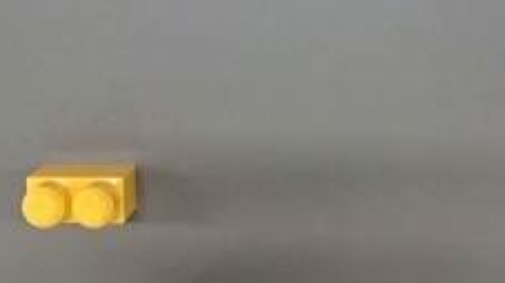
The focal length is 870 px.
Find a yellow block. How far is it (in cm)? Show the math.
Location: (96, 194)
Edge pixels: (25, 197), (134, 197)
Span in the image = 134 − 25 = 109 px
Physical span ≈ 6.6 cm
Distance from the camera = focal length × physical span / span in the image = 870 × 6.6 / 109 = 52.7 cm
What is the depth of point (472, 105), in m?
0.580
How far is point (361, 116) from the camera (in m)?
0.581
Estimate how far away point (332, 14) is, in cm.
57.1
